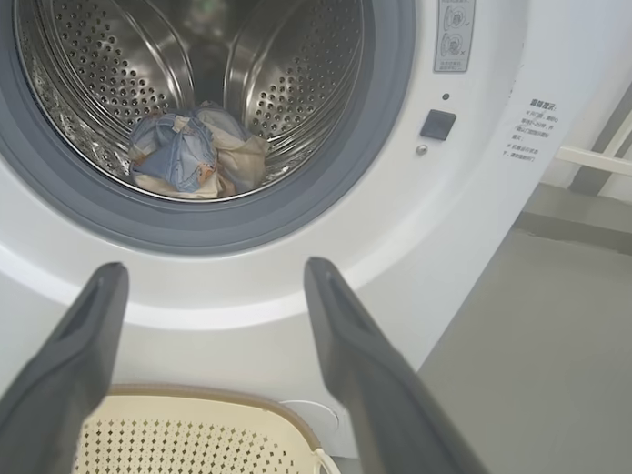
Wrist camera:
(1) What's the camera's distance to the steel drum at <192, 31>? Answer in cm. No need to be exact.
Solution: ~56 cm.
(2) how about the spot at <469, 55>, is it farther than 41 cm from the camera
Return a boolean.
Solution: False
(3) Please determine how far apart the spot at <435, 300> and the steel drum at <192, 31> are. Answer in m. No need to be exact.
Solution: ~0.44 m.
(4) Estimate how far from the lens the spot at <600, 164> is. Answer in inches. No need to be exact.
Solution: ~56 in.
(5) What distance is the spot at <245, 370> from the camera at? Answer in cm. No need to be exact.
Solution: ~45 cm.
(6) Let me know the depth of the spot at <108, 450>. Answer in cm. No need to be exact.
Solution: ~44 cm.
